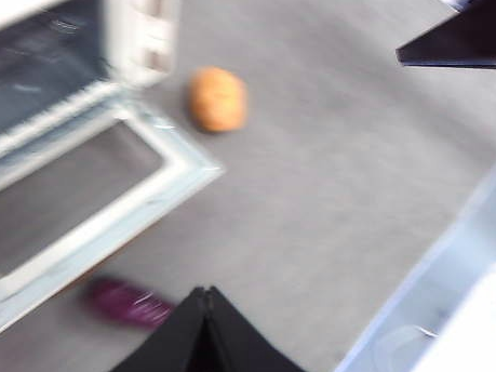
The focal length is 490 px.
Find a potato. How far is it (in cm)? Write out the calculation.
Position in the image: (217, 97)
Edges: (217, 67), (217, 132)
Size in pixels = 132 - 67 = 65 px
Actual size ≈ 8.1 cm
Distance = focal length * actual size / size in pixels = 490 * 8.1 / 65 = 61.1 cm
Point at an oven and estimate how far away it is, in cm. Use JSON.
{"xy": [143, 18], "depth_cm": 51.4}
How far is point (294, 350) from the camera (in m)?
0.51
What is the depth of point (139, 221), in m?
0.49
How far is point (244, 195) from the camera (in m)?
0.59
